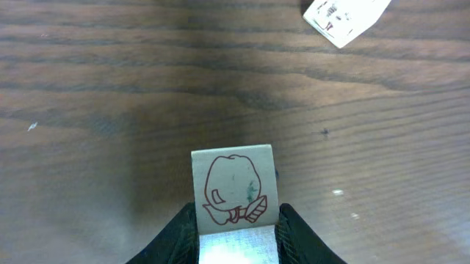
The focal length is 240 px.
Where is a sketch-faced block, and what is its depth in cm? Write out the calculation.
Location: (233, 171)
Opposite edges: (231, 148), (239, 228)
Size in the image = sqrt((239 - 231)^2 + (228 - 148)^2) = 80 px
Real size: about 2.8 cm
Distance from the camera = focal length * real size / size in the image = 240 * 2.8 / 80 = 8.4 cm
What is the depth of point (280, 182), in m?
0.135
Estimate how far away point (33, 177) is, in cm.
11.5
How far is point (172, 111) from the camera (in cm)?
12.8
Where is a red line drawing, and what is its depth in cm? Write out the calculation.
Location: (237, 202)
Opposite edges: (232, 155), (236, 222)
Size in the image = sqrt((236 - 232)^2 + (222 - 155)^2) = 67 px
Real size: about 2.3 cm
Distance from the camera = focal length * real size / size in the image = 240 * 2.3 / 67 = 8.2 cm
